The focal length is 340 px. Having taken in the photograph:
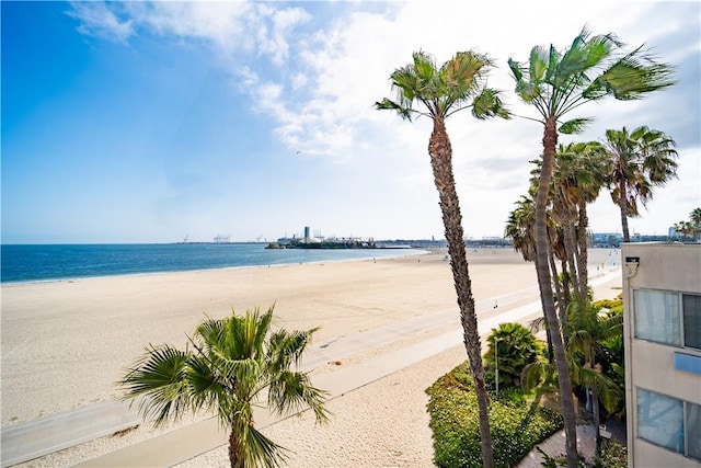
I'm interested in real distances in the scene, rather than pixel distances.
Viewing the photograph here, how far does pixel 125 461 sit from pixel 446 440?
8459 mm

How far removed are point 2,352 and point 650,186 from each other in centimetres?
3144

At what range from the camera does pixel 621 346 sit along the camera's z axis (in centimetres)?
1094

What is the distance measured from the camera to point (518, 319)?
2317 cm

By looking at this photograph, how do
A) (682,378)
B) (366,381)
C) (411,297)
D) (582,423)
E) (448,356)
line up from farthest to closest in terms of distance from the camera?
(411,297) → (448,356) → (366,381) → (582,423) → (682,378)

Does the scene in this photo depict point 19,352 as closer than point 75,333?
Yes

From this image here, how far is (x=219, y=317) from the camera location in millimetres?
25500

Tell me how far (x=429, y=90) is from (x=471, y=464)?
29.8 ft

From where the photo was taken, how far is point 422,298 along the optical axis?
31578mm

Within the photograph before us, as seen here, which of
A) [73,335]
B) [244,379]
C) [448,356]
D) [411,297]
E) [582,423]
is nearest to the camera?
[244,379]

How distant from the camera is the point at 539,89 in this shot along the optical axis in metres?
7.44

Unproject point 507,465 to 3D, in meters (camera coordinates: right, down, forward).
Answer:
(3.98, 5.86, 8.70)

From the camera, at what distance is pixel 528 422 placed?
10.5m

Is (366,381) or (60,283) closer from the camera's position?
(366,381)

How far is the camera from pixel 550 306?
318 inches

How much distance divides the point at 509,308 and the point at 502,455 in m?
19.7

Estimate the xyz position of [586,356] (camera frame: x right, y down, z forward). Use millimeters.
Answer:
(6938, 3606, 10086)

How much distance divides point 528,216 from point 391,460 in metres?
11.4

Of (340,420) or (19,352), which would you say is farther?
(19,352)

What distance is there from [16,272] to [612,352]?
8853cm

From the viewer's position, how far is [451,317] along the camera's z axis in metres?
23.7

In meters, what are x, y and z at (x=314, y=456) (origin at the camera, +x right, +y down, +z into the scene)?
(-0.95, 5.92, 9.13)

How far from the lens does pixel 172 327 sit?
22.3 metres
